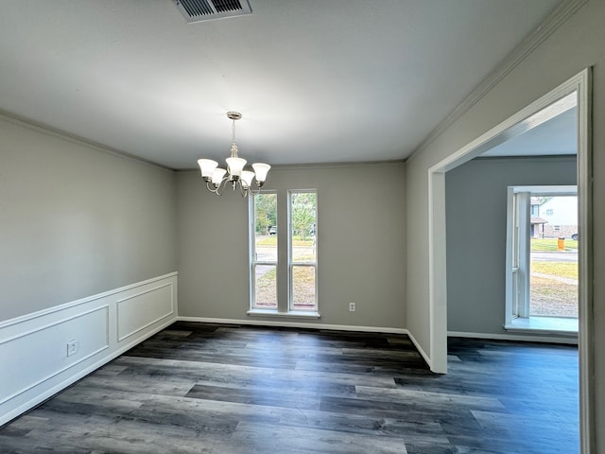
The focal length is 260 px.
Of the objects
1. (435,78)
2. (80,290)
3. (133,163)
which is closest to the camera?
(435,78)

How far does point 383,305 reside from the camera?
3.80 metres

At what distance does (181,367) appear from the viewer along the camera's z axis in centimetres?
289

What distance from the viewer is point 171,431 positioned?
199cm

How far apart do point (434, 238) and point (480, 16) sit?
196 cm

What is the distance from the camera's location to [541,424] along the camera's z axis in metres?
2.04

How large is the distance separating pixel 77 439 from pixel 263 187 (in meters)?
3.23

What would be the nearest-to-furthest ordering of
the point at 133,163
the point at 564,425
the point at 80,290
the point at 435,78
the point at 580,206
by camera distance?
the point at 580,206
the point at 435,78
the point at 564,425
the point at 80,290
the point at 133,163

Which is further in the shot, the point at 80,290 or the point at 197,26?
the point at 80,290

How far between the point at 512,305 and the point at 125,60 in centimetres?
492

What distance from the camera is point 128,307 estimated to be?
3305 millimetres

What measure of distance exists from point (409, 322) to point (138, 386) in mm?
3257

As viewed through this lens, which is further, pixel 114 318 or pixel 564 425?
pixel 114 318

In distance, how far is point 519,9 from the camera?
3.62 ft

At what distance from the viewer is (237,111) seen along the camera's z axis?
6.79ft

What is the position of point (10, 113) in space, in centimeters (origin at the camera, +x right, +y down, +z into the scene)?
(-230, -89, 207)

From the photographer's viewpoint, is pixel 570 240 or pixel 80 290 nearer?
pixel 80 290

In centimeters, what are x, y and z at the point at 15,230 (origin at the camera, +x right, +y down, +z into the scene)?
(-237, 3, 216)

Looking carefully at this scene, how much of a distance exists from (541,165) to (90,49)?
4.69 meters

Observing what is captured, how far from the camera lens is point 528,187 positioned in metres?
3.46

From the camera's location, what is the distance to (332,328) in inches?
153

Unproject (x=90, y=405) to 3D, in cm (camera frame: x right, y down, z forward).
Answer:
(-185, 155, 228)

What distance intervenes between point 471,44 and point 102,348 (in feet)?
13.7
